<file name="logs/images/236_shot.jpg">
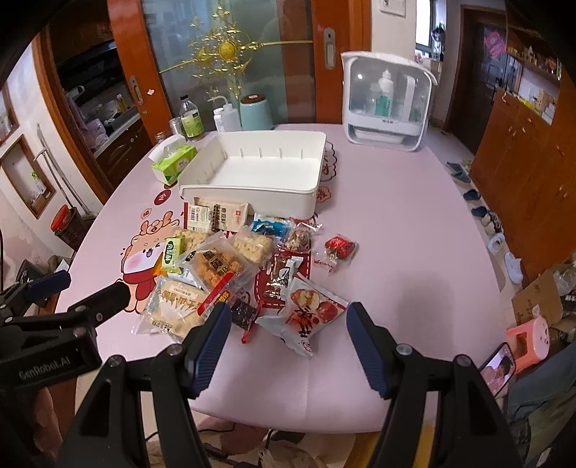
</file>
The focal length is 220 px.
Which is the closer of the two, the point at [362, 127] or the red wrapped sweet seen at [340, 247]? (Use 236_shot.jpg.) red wrapped sweet seen at [340, 247]
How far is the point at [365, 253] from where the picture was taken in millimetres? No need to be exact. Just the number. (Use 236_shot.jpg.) 394
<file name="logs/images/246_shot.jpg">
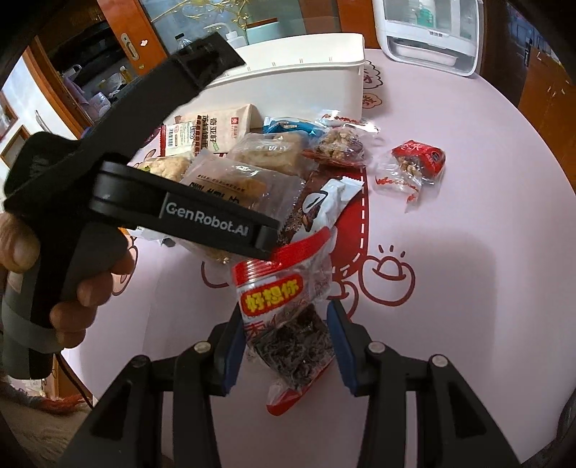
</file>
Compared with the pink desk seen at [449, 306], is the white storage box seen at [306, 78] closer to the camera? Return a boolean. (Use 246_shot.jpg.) false
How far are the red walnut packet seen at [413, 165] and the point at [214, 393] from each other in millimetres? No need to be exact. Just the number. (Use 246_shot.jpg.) 197
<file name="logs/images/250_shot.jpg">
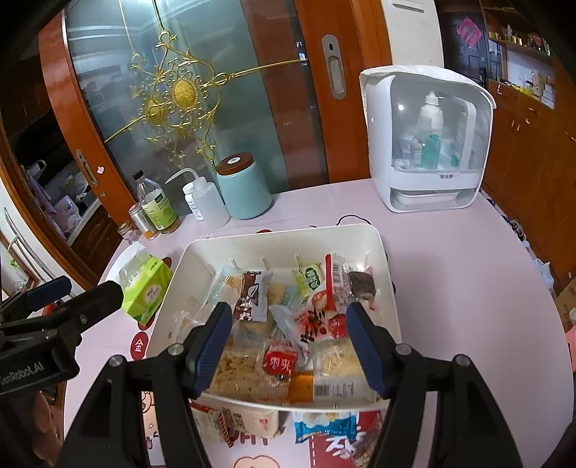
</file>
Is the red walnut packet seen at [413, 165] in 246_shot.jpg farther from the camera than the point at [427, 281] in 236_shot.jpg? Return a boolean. false
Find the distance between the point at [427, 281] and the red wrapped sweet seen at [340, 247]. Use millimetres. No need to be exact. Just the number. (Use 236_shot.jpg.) 184
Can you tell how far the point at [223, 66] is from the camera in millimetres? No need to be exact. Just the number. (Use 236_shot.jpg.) 572
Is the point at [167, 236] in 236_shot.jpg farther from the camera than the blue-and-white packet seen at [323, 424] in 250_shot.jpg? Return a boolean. true
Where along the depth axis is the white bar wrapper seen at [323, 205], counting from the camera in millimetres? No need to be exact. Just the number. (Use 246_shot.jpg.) 164
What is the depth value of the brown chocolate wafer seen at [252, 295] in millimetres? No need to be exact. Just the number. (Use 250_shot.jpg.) 316
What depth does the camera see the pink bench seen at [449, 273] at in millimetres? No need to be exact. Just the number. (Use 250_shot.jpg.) 310
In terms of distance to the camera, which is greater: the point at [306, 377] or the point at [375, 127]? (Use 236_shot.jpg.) point at [375, 127]
